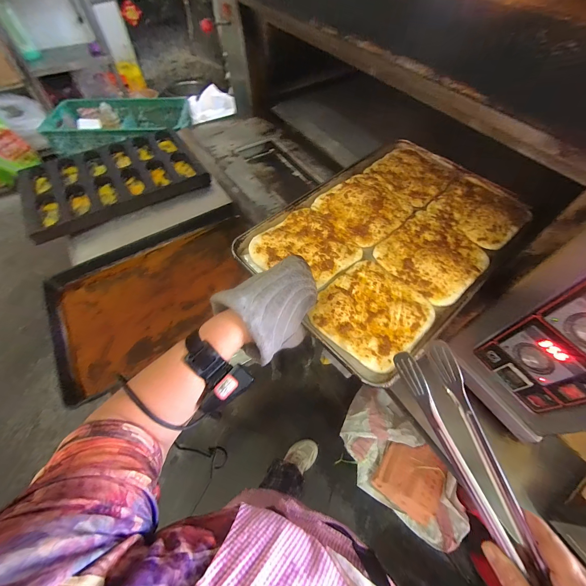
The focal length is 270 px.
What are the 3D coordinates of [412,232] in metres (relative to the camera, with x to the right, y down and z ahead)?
(0.262, -0.132, 0.596)

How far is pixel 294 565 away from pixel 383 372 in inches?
10.81

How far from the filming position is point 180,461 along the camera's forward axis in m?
1.169

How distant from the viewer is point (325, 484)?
1152mm

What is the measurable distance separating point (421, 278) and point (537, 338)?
203 millimetres

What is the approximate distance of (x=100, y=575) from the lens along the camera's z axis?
6.56 inches

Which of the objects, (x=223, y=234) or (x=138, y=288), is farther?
(x=223, y=234)

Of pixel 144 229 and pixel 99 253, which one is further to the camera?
pixel 144 229

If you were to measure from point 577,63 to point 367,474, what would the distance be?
1171 mm

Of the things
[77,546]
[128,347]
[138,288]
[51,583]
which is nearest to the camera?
[51,583]

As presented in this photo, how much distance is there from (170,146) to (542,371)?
1422mm

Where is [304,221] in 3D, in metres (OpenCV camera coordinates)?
(0.027, -0.161, 0.617)

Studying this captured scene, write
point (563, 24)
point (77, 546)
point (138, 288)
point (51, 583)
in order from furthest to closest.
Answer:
point (138, 288) > point (563, 24) > point (77, 546) > point (51, 583)

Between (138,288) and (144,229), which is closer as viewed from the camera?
(138,288)

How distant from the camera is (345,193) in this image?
652mm

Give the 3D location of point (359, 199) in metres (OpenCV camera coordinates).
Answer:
(0.157, -0.222, 0.645)

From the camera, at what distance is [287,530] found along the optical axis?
0.854 feet

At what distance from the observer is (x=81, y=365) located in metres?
0.664

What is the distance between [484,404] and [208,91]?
75.28 inches

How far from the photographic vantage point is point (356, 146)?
80.4cm

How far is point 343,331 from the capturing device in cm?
47.6

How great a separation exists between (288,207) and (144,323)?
0.498 metres

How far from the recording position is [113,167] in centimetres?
106.9
